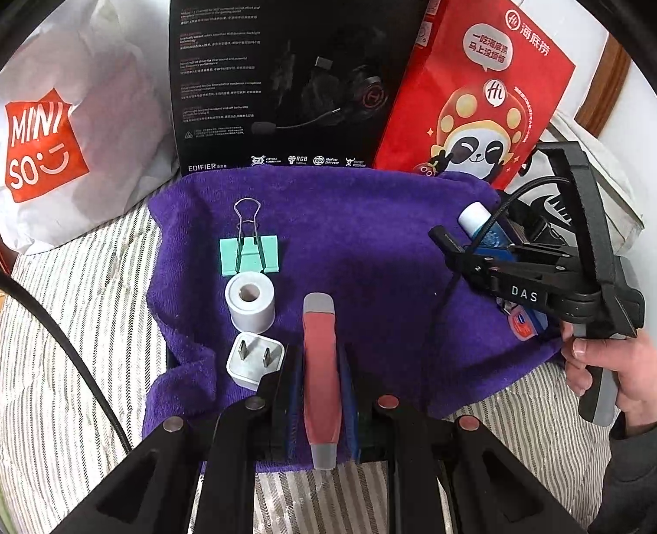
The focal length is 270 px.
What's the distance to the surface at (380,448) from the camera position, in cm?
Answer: 6.3 cm
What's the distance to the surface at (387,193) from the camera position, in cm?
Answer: 25.1 cm
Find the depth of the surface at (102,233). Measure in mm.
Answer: 185 mm
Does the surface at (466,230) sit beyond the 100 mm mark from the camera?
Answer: yes
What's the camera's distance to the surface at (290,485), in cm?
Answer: 11.5 cm
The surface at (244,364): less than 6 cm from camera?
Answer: no
